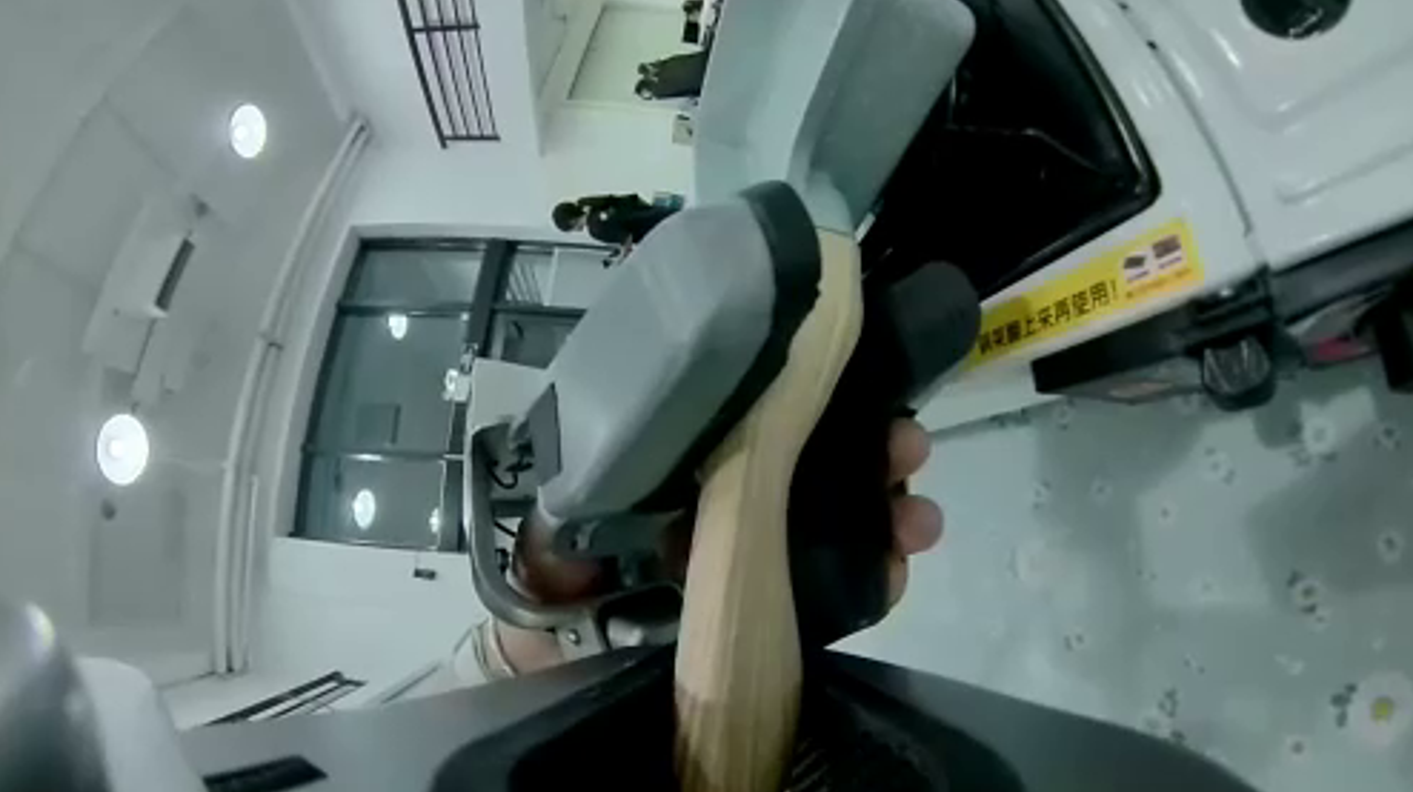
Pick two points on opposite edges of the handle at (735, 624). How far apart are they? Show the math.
Real span ≈ 2.2 cm
Edges: (684, 617), (795, 633)
Span in the image = √((795 - 684)² + (633 - 617)²) = 112 px
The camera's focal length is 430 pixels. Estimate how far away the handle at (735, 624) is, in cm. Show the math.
Depth = focal length · real span / span in the image = 430 · 2.2 / 112 = 8.4 cm
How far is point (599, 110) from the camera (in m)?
3.421
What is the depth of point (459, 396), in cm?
320.6
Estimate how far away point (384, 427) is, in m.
2.953
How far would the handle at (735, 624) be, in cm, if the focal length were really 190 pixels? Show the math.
Depth = focal length · real span / span in the image = 190 · 2.2 / 112 = 3.7 cm
